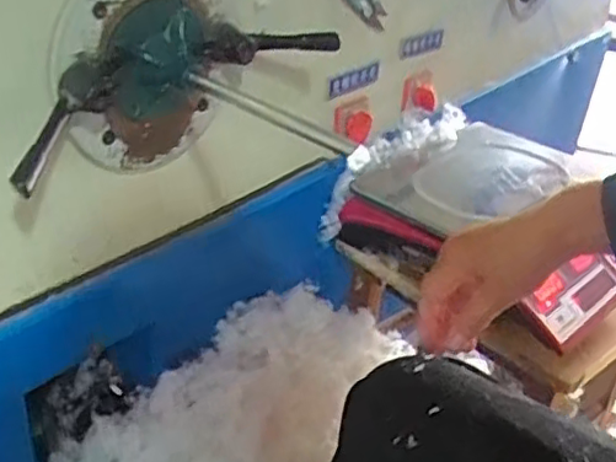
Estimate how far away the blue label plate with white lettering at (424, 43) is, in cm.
98.9
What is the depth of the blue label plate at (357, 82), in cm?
90.2
